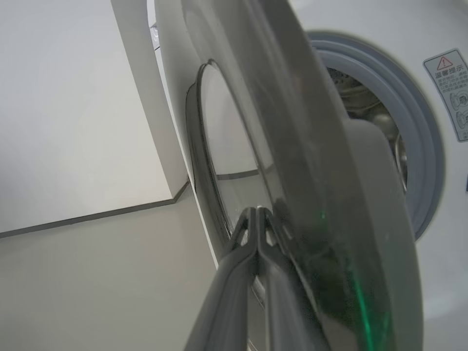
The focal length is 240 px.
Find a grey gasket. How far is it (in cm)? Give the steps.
Location: (425, 146)
Edge pixels: (350, 38), (438, 202)
Apparent span = √((438 - 350)² + (202 - 38)²) = 186 px
Physical span ≈ 17.4 cm
Depth = focal length · physical span / apparent span = 240 · 17.4 / 186 = 22.5 cm
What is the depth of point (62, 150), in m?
1.441
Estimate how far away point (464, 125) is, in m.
0.188
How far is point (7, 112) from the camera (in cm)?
132.6
